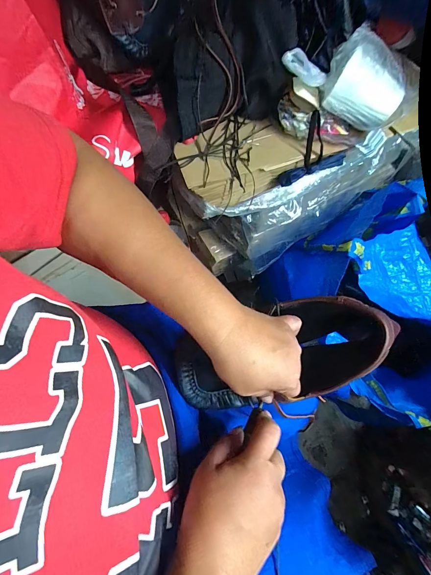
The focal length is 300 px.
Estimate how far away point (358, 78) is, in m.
0.367
